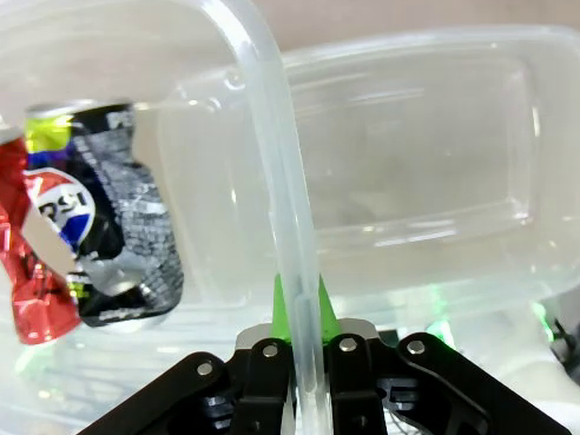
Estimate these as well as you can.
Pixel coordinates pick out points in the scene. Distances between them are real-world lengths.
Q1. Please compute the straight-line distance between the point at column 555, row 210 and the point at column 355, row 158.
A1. 21.3 cm

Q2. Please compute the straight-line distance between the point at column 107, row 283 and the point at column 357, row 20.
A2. 28.7 cm

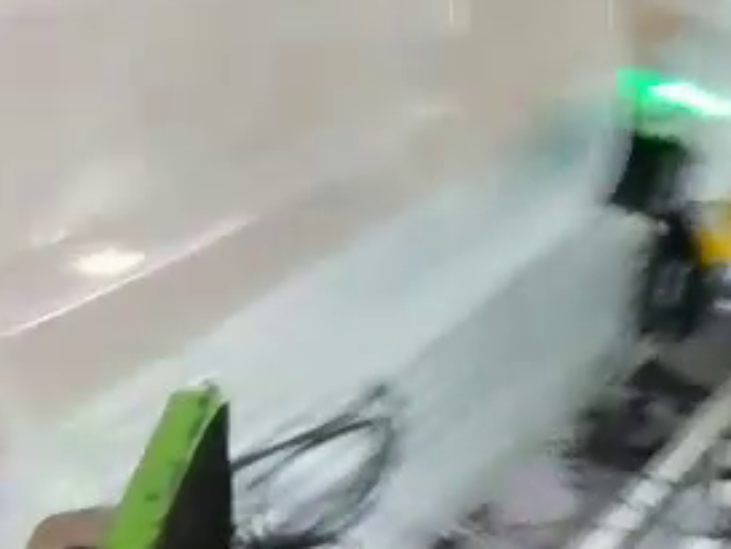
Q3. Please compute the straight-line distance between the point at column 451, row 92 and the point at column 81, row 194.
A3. 22.9 cm

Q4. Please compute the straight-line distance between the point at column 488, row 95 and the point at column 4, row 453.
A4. 33.6 cm

